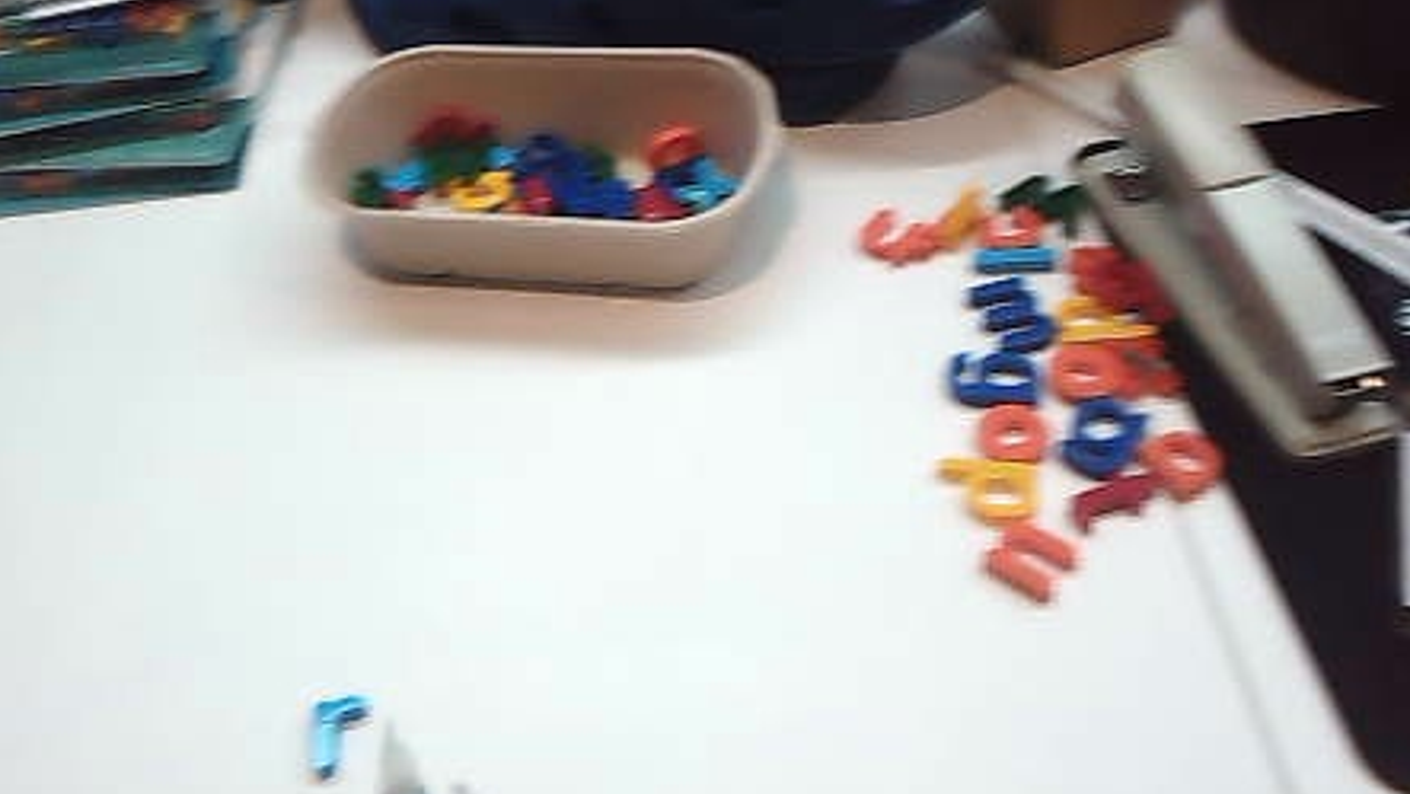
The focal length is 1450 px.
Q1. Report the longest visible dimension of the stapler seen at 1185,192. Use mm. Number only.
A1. 146

